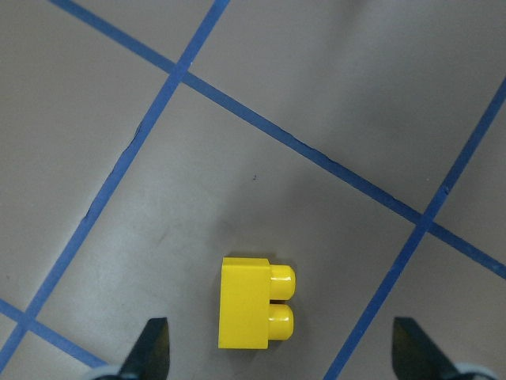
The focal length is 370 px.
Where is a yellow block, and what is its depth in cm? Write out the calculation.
Location: (251, 321)
Opposite edges: (255, 347), (259, 258)
Size in the image = √((259 - 255)² + (347 - 258)²) = 89 px
Actual size ≈ 6.6 cm
Depth = focal length · actual size / size in the image = 370 · 6.6 / 89 = 27.4 cm
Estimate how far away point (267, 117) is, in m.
0.303
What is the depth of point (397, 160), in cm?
30.8
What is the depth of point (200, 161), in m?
0.302
